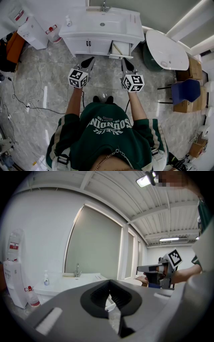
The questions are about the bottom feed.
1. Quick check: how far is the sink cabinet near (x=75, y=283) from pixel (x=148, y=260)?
Roughly 463.7 centimeters.
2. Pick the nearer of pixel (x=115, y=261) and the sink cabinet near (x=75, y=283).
The sink cabinet near (x=75, y=283).
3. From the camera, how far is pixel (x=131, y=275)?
That's 226.3 centimeters.
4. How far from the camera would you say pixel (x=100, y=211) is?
Its depth is about 119.0 centimeters.
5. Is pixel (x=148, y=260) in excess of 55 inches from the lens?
yep
